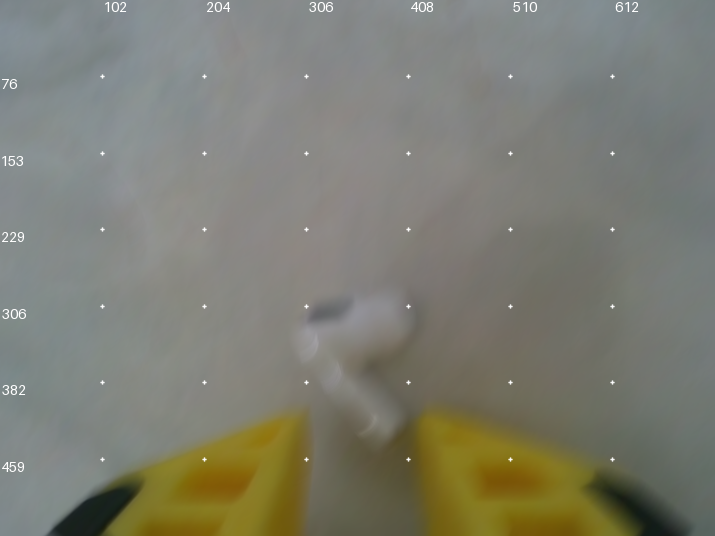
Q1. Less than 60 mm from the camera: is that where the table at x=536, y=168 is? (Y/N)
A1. N

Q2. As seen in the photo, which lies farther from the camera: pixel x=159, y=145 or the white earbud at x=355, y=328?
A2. pixel x=159, y=145

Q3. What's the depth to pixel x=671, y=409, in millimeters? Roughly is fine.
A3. 78 mm

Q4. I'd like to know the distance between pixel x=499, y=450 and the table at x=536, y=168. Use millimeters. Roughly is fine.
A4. 54 mm

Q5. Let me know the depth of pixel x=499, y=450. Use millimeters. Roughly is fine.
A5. 72 mm

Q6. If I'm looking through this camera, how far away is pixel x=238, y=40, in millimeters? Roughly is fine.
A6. 113 mm

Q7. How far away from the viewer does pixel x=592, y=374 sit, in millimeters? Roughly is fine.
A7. 83 mm

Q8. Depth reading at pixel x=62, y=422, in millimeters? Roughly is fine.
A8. 136 mm

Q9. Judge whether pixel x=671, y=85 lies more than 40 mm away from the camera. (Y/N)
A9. Y

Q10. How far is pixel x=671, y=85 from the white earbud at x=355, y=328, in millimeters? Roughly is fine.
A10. 77 mm

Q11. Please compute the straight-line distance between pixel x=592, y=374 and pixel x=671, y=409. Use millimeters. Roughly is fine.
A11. 14 mm

